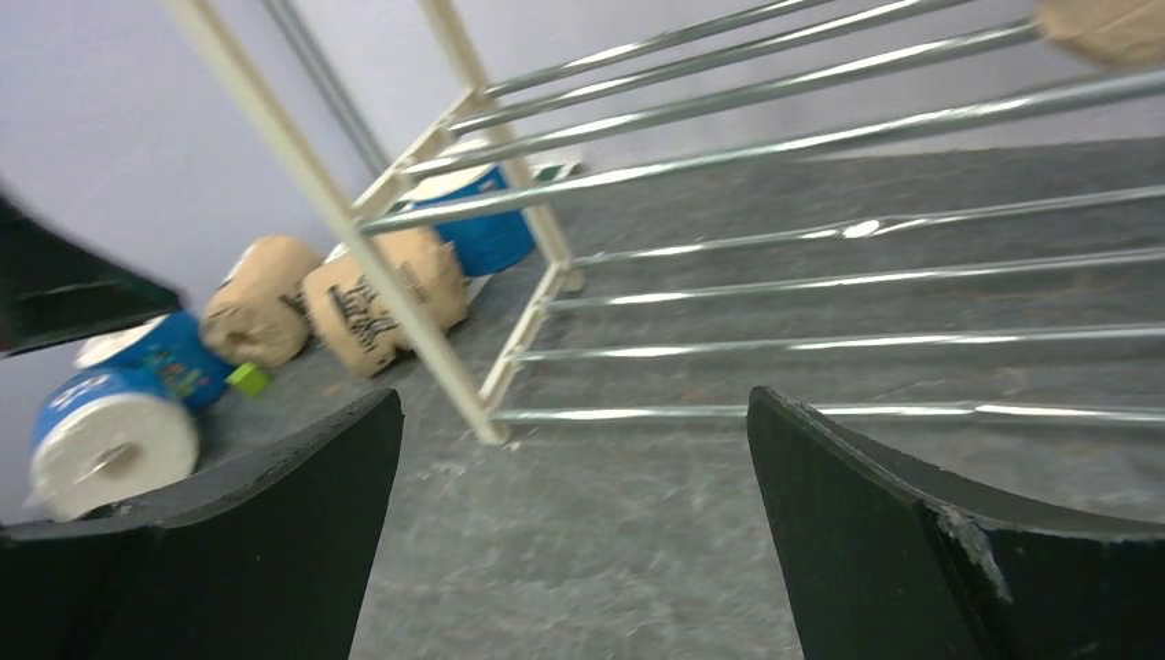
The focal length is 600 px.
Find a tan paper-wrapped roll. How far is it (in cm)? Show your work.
Location: (256, 330)
Endpoints: (230, 360), (310, 248)
Size in pixels = sqrt((310 - 230)^2 + (360 - 248)^2) = 138 px
Actual size: about 14.8 cm
Depth = focal length * actual size / size in pixels = 600 * 14.8 / 138 = 64.3 cm
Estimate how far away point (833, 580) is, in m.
0.10
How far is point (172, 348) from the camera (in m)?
0.61
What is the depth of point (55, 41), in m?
0.65
